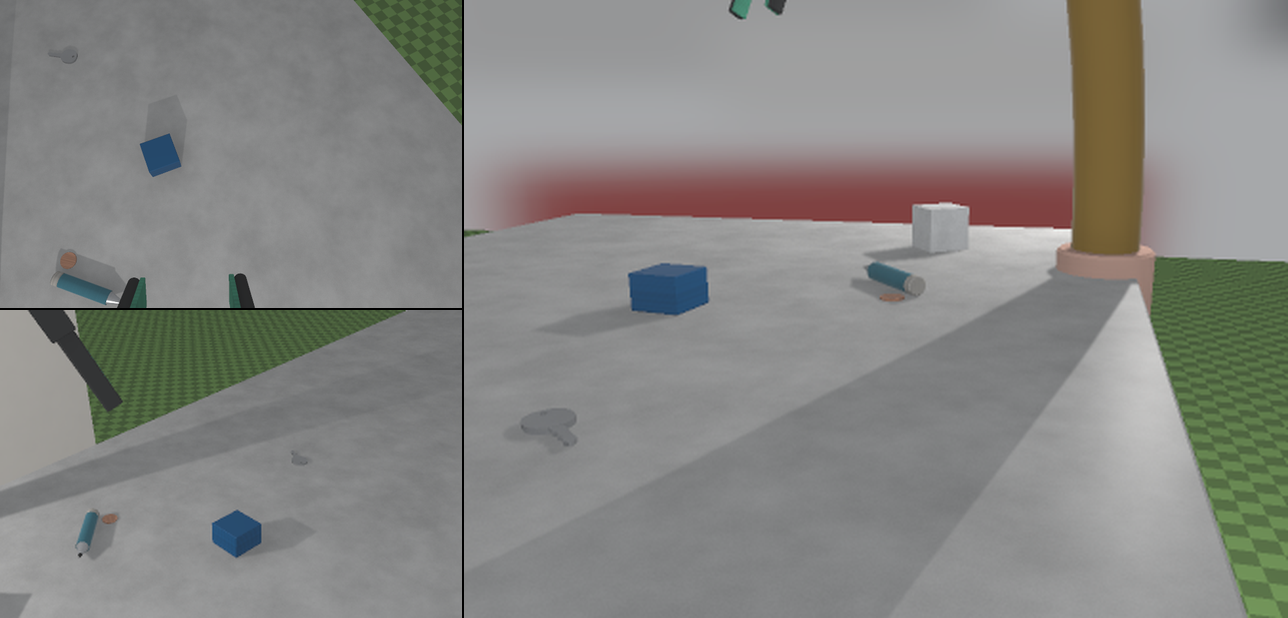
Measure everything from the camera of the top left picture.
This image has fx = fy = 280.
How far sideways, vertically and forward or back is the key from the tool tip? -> I'd say 203 millimetres left, 175 millimetres up and 340 millimetres forward.
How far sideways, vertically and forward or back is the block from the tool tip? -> 45 millimetres left, 31 millimetres up and 240 millimetres forward, relative to the hand.
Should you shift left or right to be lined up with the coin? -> Should be left.
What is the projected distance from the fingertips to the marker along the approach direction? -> The marker: 183 millimetres.
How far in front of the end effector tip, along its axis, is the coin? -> About 209 millimetres.
